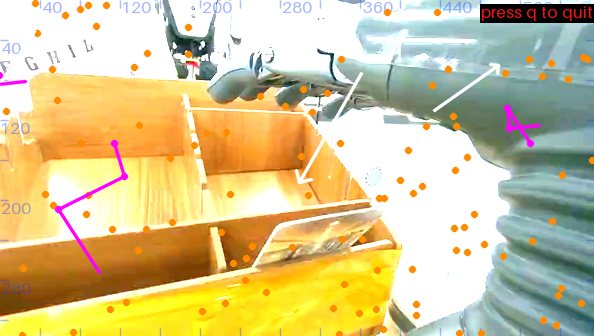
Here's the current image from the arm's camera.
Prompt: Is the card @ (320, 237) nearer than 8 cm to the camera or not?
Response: no

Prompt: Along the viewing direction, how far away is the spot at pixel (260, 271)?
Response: 13.9 cm

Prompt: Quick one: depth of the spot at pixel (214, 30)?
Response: 194.6 cm

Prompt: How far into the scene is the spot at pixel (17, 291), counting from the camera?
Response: 13.0 cm

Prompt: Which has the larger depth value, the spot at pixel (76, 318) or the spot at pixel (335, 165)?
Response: the spot at pixel (335, 165)

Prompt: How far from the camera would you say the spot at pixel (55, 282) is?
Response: 13.5 cm

